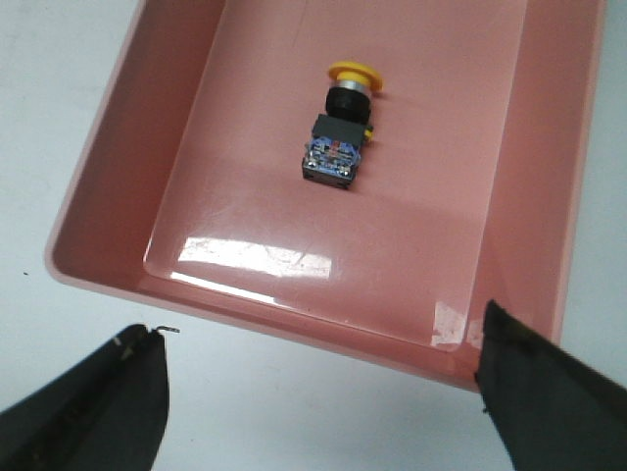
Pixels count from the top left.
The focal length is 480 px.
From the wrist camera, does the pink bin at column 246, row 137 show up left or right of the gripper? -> left
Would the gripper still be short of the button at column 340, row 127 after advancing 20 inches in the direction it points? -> Nope.
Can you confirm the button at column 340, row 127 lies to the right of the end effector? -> Yep.
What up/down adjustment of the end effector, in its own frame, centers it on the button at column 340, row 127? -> Up: 0.8 inches.
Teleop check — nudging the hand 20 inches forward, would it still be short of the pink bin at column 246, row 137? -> Nope.
